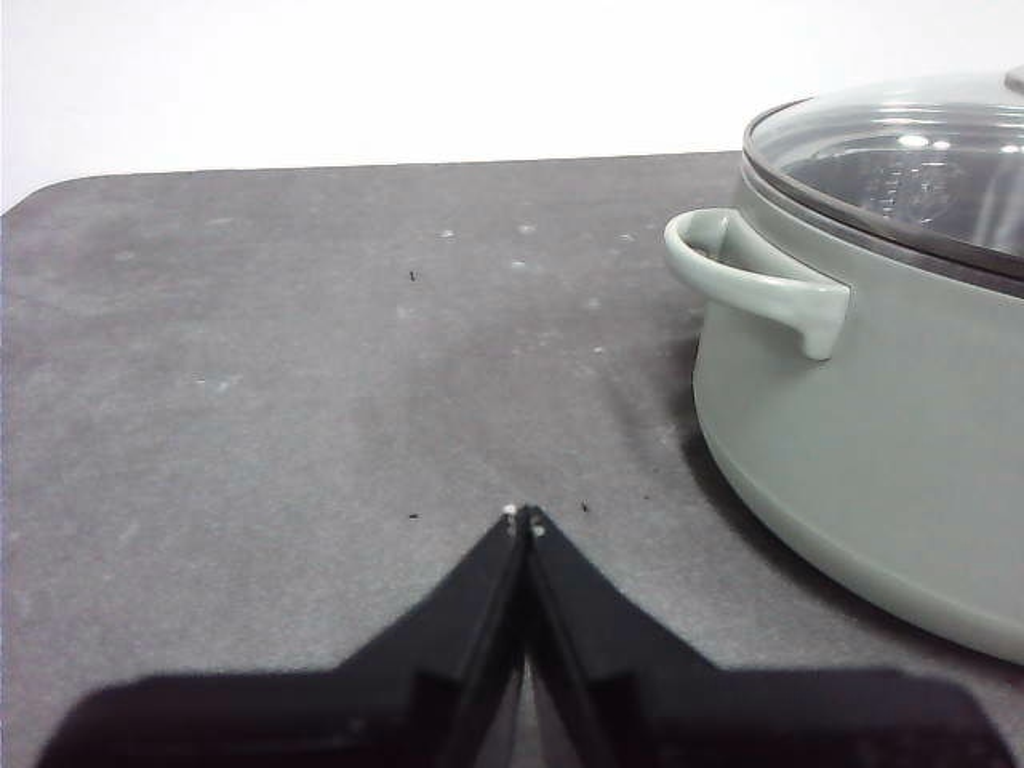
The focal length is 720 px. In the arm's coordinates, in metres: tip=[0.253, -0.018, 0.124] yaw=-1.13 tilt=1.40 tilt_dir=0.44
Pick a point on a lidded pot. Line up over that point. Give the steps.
Lidded pot: at (872, 402)
Where the gripper would land: below the picture
Error right in the picture ~ 0.103 m
Error up in the picture ~ 0.081 m
Picture right, in the arm's axes = (cos(yaw), sin(yaw)) = (cos(-1.13), sin(-1.13)) = (0.427, -0.904)
Picture up, in the arm's axes = (-sin(yaw), cos(yaw)) = (0.904, 0.427)
Move = error right * picture right + error up * picture up = 0.103 * (0.427, -0.904) + 0.081 * (0.904, 0.427) = (0.117, -0.059) m
Goal = tip + move = (0.253, -0.018) + (0.117, -0.059) = (0.370, -0.077) m
Length of the move = sqrt(0.117**2 + (-0.059)**2) = 0.131 m
Already lined up (within 0.02 m)? 0.131 >= 0.02, so no
